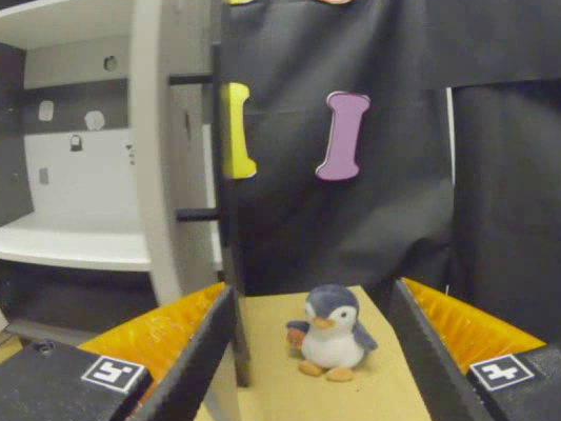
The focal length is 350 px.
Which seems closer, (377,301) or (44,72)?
(44,72)

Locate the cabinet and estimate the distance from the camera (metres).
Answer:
[75, 17], 0.403 metres

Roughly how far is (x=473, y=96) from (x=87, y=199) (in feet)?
3.043

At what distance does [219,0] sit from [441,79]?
0.660 metres

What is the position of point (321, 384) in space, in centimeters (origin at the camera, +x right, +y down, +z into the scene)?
(6.9, 38.4, 56.3)

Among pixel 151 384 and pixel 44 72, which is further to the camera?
pixel 44 72

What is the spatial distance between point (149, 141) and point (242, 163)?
707 millimetres

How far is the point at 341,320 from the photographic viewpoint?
1.730ft

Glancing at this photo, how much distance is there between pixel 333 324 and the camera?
20.92 inches

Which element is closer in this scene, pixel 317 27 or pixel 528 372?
pixel 528 372

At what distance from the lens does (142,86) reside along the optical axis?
0.510 feet

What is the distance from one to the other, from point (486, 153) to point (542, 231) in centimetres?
25.4

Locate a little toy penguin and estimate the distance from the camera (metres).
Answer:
[329, 332], 0.549 metres

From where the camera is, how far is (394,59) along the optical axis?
820 millimetres

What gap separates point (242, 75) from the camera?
812mm

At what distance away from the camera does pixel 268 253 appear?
0.972 meters

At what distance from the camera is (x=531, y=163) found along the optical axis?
56.7 centimetres

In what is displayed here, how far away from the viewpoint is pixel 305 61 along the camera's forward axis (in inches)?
32.05

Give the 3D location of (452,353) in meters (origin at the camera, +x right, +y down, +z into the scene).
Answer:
(0.054, 0.056, 0.091)
